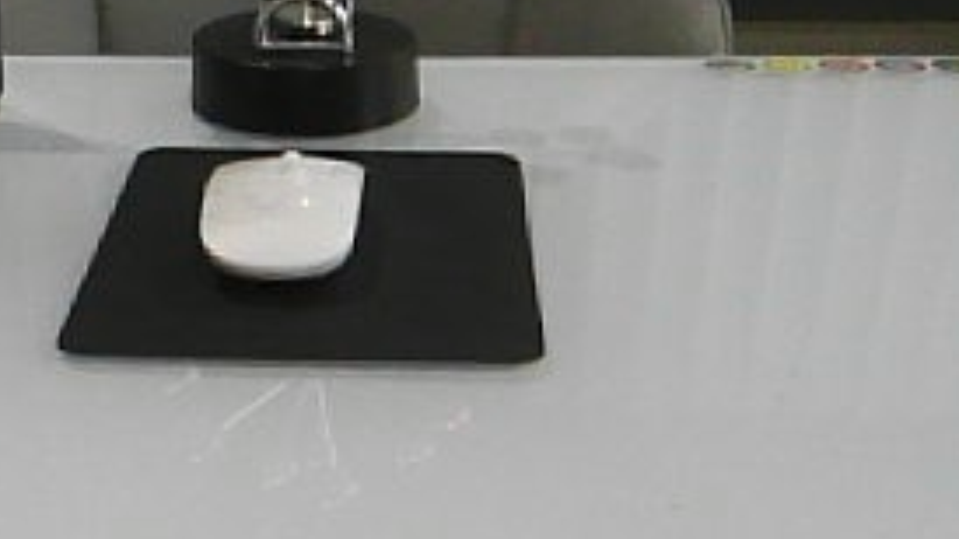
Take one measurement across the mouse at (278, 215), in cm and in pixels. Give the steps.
Actual span: about 5.6 cm
Endpoints: (201, 215), (355, 215)
Span in pixels = 355 - 201 = 154 px
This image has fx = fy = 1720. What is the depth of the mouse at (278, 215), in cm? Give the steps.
Distance = focal length * actual span / span in pixels = 1720 * 5.6 / 154 = 62.5 cm
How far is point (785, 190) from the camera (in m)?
0.71
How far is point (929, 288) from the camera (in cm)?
62.6
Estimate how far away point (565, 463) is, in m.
0.51
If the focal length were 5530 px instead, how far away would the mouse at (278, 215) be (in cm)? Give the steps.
Distance = focal length * actual span / span in pixels = 5530 * 5.6 / 154 = 201.1 cm
